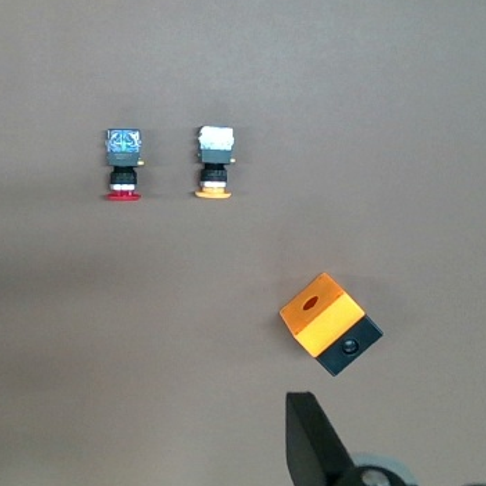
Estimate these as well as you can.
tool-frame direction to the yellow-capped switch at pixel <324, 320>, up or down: down
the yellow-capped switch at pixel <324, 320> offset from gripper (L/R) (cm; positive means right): +18.1
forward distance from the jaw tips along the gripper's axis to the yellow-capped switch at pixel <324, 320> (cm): 38.0
